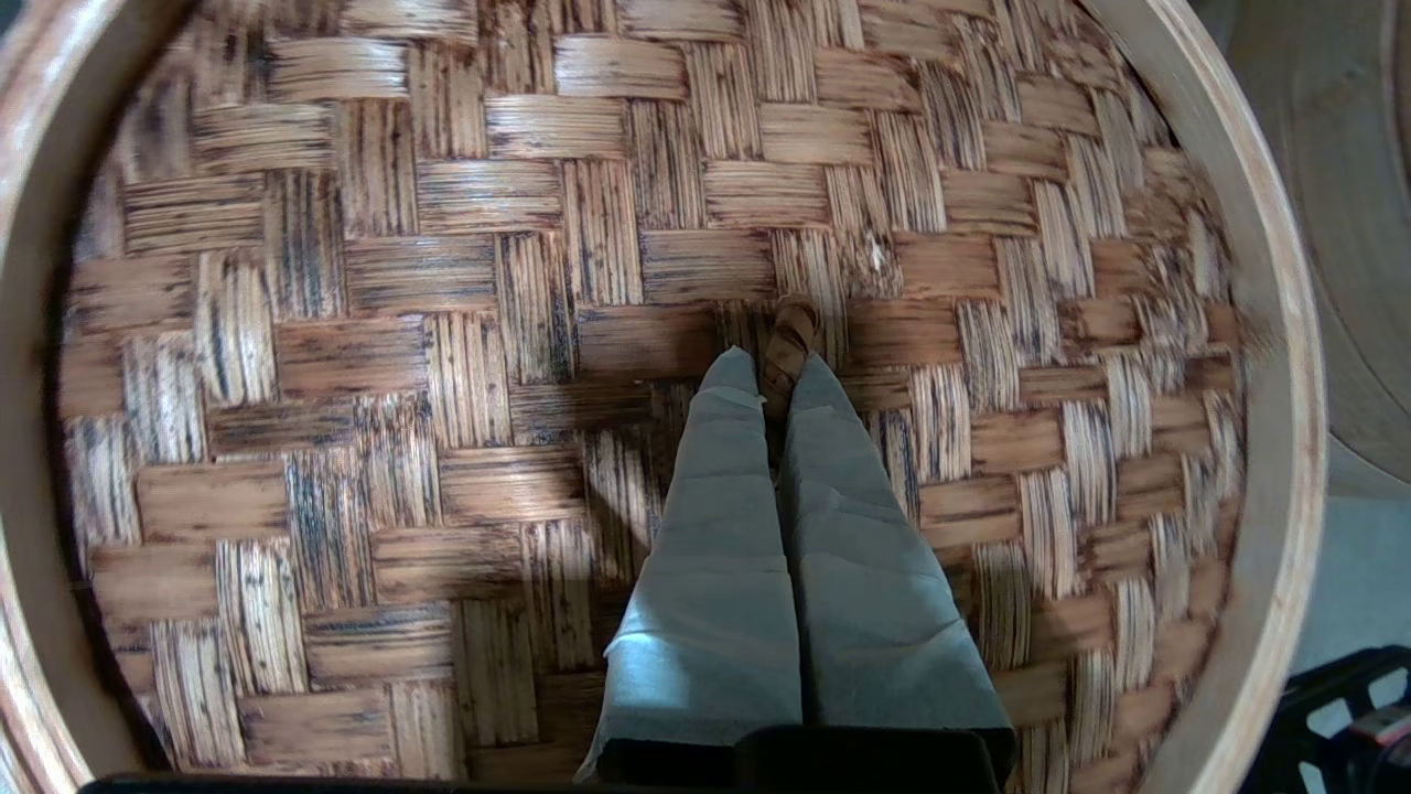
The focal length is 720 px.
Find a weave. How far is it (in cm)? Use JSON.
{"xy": [442, 332], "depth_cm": 13.7}
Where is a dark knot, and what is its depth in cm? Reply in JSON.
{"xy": [788, 334], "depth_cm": 14.1}
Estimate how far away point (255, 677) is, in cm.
13.1
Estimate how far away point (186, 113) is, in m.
0.133
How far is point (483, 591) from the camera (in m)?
0.137
